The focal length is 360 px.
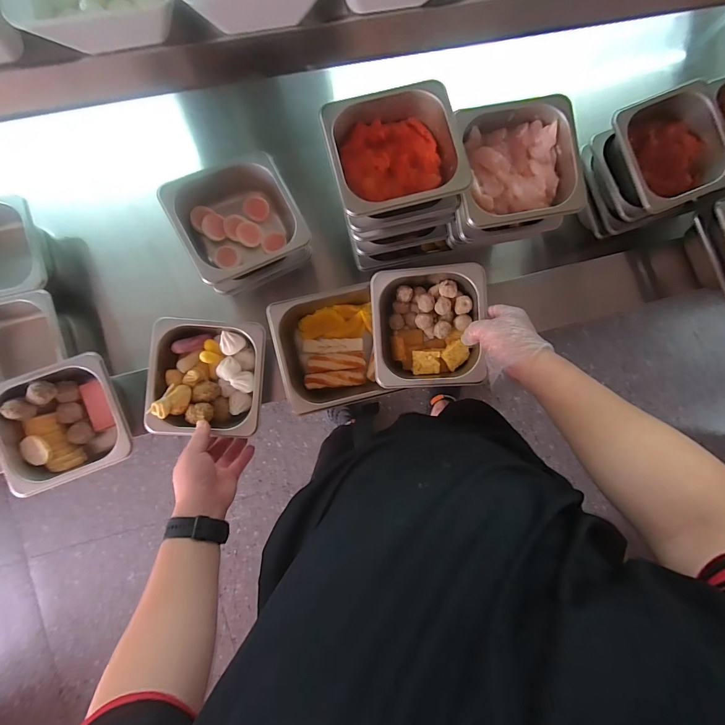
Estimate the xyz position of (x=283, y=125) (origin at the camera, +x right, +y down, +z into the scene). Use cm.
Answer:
(-25.0, -75.1, 114.6)

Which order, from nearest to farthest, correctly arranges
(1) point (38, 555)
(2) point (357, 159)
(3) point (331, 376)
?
(2) point (357, 159) < (3) point (331, 376) < (1) point (38, 555)

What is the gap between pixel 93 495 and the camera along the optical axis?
1.33m

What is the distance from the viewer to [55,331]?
0.58 meters

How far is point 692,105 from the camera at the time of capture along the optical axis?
1.988 feet

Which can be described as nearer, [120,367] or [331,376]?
[331,376]

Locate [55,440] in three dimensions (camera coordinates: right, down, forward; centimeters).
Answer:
(-46.2, 11.7, 54.4)

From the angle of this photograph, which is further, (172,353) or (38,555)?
(38,555)

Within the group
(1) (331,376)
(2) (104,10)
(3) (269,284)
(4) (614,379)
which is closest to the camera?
(2) (104,10)

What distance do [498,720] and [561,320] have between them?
157.1cm

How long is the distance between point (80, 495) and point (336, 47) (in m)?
1.65

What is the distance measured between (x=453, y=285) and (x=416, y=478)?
1.027ft

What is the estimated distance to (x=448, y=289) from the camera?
0.54 meters

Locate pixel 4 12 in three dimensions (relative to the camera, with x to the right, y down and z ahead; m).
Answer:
(-0.321, -0.315, 0.324)

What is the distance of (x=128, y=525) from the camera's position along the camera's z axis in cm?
127.0

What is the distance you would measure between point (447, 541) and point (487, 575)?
3.6 cm

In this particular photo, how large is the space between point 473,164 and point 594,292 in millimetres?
1194

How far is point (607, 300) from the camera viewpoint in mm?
1447

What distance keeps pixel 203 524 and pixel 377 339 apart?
32.9cm

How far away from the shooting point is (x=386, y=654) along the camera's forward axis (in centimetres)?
20.0

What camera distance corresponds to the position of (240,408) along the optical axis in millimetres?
562

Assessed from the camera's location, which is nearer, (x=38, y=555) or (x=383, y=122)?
(x=383, y=122)

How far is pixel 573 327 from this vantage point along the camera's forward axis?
148.6 cm
